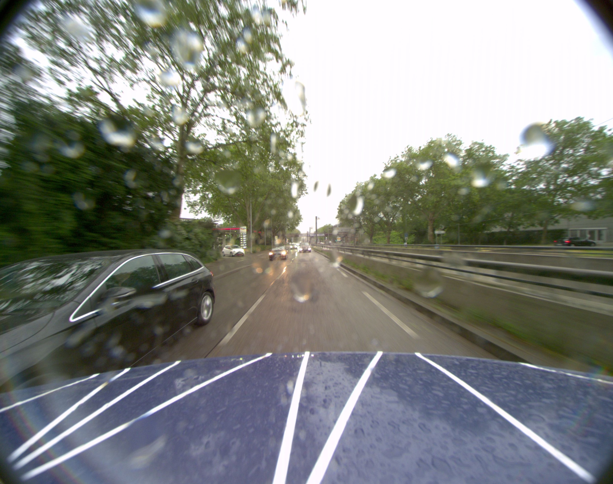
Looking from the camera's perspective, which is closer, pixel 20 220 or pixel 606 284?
pixel 20 220

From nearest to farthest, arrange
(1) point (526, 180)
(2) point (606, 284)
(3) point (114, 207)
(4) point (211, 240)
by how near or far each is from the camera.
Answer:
(2) point (606, 284), (3) point (114, 207), (4) point (211, 240), (1) point (526, 180)

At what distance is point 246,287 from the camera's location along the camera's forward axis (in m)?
8.62

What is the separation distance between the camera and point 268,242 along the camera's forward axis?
62.2m

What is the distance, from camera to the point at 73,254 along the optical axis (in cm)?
924

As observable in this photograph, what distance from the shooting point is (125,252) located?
10644mm

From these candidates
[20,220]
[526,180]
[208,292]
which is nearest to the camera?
[208,292]

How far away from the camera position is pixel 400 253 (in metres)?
23.4

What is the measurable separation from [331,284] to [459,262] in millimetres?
11188

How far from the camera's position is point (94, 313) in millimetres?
2126

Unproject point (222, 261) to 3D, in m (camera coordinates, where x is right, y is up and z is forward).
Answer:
(-8.00, -1.62, 20.19)

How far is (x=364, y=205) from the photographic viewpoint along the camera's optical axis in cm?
5747

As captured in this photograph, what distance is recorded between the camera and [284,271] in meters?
12.8

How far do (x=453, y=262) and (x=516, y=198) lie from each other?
93.8ft

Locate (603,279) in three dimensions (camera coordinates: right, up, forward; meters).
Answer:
(10.55, -1.27, 7.68)

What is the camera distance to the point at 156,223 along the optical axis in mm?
12615

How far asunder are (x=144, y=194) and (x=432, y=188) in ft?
117

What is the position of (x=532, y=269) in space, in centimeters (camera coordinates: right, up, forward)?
(1048, -115, 1001)

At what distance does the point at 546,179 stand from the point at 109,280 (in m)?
51.4

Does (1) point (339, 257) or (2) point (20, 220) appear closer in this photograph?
(2) point (20, 220)

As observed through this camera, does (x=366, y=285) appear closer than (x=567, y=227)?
Yes

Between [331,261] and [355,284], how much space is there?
8.97 metres

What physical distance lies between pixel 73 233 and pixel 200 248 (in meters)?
8.01
